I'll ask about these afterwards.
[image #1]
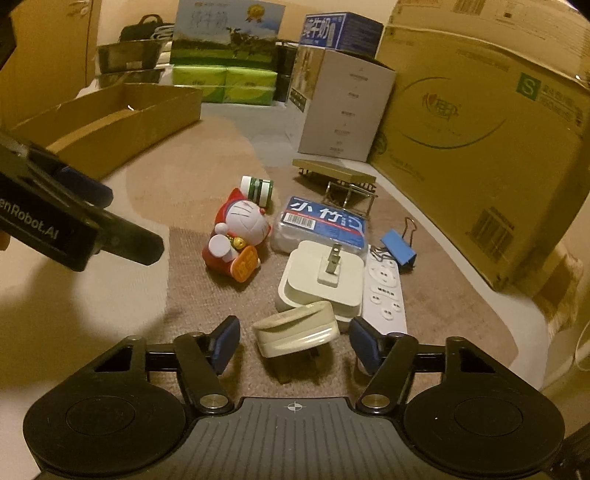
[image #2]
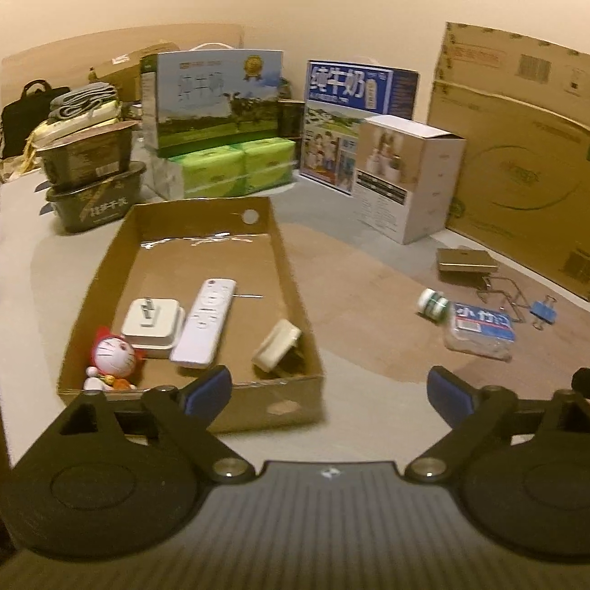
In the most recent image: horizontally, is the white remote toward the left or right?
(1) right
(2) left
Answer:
2
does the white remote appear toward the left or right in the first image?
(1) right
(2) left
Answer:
1
